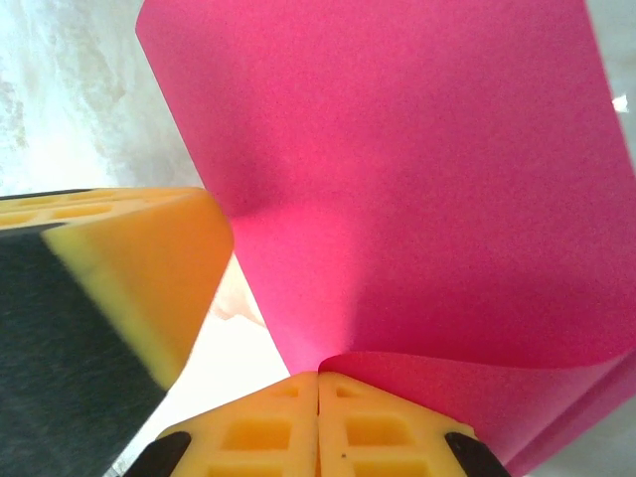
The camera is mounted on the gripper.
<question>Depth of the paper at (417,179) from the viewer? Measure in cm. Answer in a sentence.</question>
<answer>The estimated depth of the paper at (417,179) from the camera is 7.2 centimeters.</answer>
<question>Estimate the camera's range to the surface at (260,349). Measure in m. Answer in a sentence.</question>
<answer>The surface at (260,349) lies at roughly 0.130 meters from the camera.</answer>
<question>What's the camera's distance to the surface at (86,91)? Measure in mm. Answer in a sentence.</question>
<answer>The distance from the camera to the surface at (86,91) is 151 millimeters.</answer>
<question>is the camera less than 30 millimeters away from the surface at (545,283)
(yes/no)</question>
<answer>No</answer>
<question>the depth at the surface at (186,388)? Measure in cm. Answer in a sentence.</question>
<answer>The distance between the lens and the surface at (186,388) is 18.8 centimeters.</answer>
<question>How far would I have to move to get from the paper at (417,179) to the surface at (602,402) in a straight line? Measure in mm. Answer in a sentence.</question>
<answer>In the real scene, the paper at (417,179) and the surface at (602,402) are separated by 49 millimeters, point to point.</answer>
